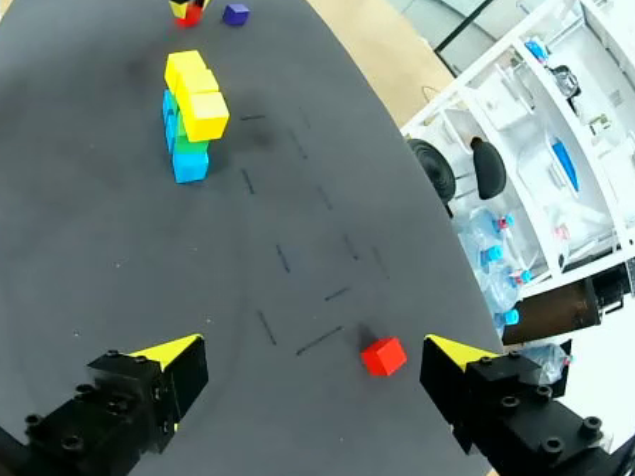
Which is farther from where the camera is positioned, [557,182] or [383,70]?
[383,70]

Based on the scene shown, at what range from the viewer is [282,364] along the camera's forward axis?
0.856ft

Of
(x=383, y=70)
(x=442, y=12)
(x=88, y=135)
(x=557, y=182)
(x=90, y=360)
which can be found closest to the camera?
(x=90, y=360)

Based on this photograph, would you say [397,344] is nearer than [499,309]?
Yes

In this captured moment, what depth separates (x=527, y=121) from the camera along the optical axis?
124.9cm

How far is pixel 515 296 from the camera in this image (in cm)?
109.4

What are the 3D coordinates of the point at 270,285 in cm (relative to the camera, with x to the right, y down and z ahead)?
(-4.6, 4.6, 28.3)

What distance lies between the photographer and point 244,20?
40.0 centimetres

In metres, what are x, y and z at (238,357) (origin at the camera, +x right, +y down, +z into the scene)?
(-0.070, 0.106, 0.245)

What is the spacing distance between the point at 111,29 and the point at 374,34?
97.92 inches

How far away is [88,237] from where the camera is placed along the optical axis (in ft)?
0.707

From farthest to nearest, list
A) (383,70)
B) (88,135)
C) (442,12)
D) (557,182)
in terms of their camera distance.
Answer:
(442,12), (383,70), (557,182), (88,135)

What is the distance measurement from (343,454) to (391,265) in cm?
22.9

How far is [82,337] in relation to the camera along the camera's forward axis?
0.186 meters

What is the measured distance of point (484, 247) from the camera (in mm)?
1078

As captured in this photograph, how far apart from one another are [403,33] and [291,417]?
3291 millimetres

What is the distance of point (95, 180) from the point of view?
0.233 m

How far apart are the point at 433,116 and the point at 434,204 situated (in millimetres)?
1356

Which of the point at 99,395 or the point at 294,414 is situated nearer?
the point at 99,395

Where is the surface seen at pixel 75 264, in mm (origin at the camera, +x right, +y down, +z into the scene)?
(-215, 24, 202)

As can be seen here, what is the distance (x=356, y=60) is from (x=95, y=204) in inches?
81.69

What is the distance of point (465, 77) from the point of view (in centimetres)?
119.5

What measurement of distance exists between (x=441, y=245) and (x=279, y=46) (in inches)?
16.32
